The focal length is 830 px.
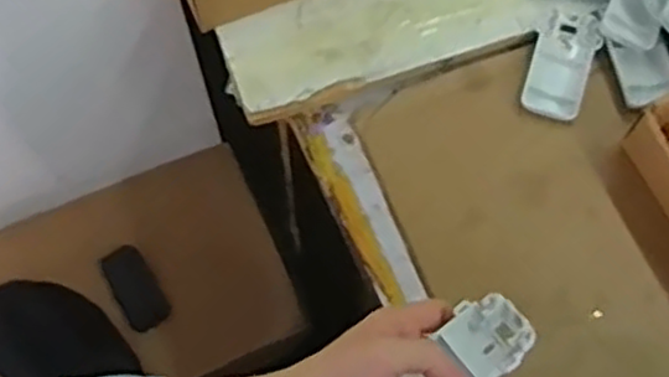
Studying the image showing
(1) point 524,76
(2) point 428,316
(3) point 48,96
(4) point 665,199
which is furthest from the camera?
(3) point 48,96

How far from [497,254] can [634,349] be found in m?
0.117

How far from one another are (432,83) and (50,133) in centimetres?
45.2

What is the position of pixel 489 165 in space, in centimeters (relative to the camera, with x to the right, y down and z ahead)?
(12.5, -1.9, 67.9)

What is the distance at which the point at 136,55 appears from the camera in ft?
2.786

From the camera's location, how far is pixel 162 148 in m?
1.051

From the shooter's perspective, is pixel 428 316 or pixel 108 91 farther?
pixel 108 91

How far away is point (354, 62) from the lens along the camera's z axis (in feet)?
2.261

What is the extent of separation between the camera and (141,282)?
3.400 ft

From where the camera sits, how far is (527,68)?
69.4 centimetres

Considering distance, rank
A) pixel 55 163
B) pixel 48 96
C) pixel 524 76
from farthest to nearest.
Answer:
1. pixel 55 163
2. pixel 48 96
3. pixel 524 76

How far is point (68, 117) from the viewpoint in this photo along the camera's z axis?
905 millimetres

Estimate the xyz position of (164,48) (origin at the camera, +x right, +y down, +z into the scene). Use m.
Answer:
(-0.178, -0.146, 0.856)

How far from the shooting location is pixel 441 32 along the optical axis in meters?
0.706

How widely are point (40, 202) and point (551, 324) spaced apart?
67.8 cm

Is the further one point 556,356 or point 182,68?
point 182,68

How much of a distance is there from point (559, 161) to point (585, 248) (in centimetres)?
7.1

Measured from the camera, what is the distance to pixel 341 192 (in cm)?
67.9

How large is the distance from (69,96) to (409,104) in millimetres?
386

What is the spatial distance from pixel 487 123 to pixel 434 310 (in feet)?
0.723

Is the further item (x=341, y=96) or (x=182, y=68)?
(x=182, y=68)

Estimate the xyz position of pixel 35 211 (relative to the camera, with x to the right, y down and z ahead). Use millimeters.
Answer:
(-384, 29, 1052)

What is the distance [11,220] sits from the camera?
41.23 inches
